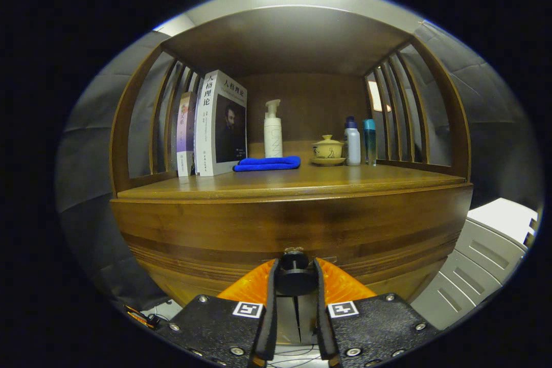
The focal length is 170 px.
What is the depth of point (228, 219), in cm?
14.5
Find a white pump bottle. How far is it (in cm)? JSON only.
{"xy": [272, 121], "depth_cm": 36.1}
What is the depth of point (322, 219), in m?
0.150
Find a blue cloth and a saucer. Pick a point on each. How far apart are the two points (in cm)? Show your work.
Blue cloth: at (274, 162), depth: about 34.7 cm
Saucer: at (322, 161), depth: about 37.8 cm
Offset in the image plane: about 10.7 cm
Depth offset = 37.8 - 34.7 = 3.1 cm
Distance = sqrt(offset in the image plane^2 + depth offset^2) = sqrt(10.7^2 + 3.1^2) = 11.1 cm
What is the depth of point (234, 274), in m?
0.159
